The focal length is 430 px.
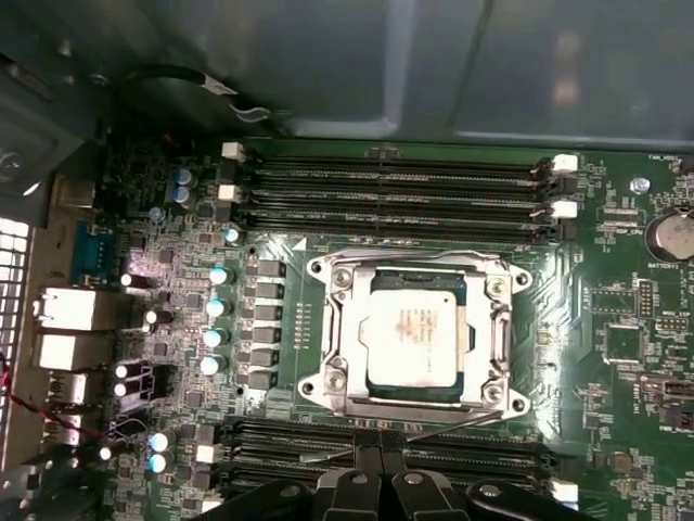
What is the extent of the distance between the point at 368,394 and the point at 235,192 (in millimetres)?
107

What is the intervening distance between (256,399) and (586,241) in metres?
0.169

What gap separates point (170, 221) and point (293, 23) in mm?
118

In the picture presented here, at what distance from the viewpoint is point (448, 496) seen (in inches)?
3.95

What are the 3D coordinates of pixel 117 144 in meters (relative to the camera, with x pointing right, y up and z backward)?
(-0.118, 0.062, -0.218)

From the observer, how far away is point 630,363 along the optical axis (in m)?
0.188

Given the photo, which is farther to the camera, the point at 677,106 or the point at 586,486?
the point at 586,486

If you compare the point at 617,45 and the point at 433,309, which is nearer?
the point at 617,45

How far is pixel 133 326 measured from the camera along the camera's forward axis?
20.7 centimetres

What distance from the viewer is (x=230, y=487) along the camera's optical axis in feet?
0.618

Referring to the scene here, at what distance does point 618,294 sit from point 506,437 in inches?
3.22

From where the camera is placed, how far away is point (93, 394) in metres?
0.197

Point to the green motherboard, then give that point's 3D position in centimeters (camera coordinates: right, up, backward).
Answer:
(629, 359), at (12.5, -4.1, -18.8)

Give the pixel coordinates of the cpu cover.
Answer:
(501, 327)

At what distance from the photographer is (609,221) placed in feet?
0.641

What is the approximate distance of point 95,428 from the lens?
199 mm

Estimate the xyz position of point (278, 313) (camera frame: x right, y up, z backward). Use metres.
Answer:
(-0.032, -0.022, -0.200)

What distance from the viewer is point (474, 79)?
0.502 ft

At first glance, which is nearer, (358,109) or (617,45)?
(617,45)
